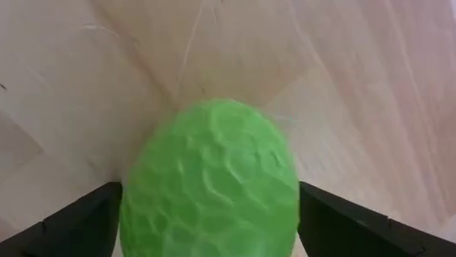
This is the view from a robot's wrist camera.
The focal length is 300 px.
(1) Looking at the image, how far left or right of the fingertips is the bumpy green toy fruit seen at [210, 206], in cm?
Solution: left: 0.4 cm
